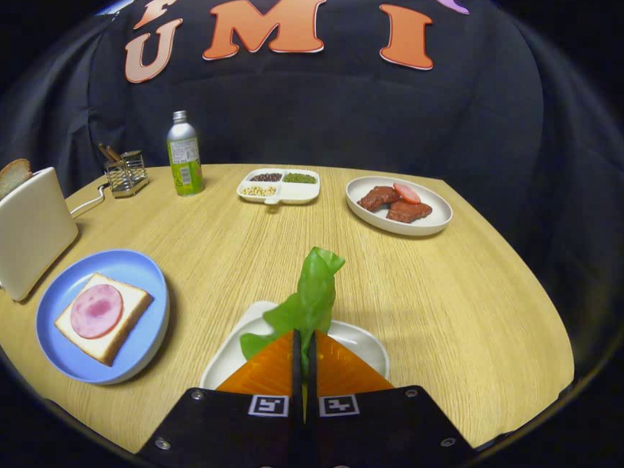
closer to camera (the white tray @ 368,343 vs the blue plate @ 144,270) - The white tray
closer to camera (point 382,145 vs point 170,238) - Point 170,238
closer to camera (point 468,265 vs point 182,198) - Point 468,265
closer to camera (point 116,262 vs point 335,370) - Point 335,370
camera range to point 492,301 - 241 millimetres
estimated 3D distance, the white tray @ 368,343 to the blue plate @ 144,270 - 271 millimetres
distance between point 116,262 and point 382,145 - 709 millimetres
